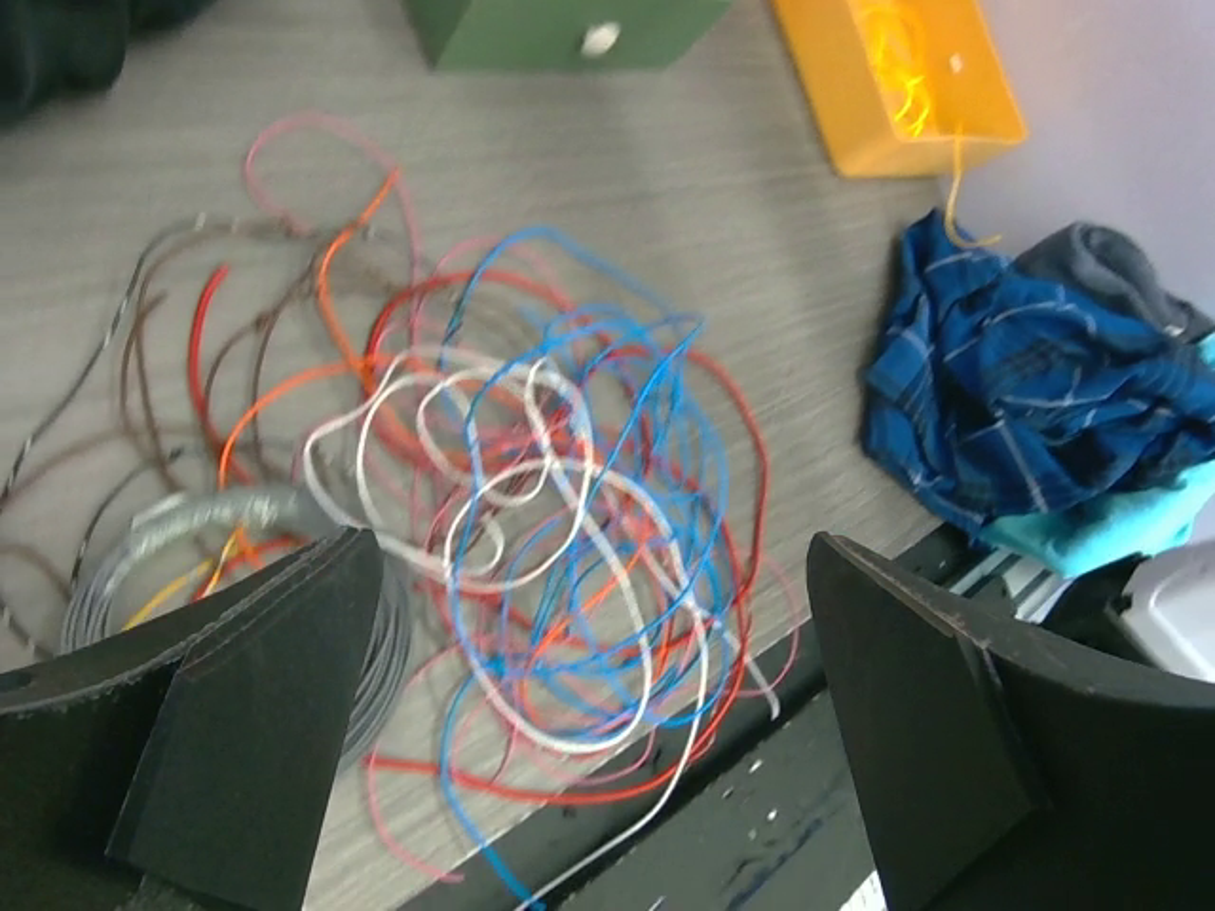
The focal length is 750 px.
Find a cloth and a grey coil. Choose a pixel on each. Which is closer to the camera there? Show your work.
Cloth: pixel (1022, 399), depth ~ 52.1 cm
Grey coil: pixel (280, 507), depth ~ 28.4 cm
Depths: 28.4 < 52.1
Closer: grey coil
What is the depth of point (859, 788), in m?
0.12
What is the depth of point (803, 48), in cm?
57.2
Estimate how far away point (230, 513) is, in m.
0.28
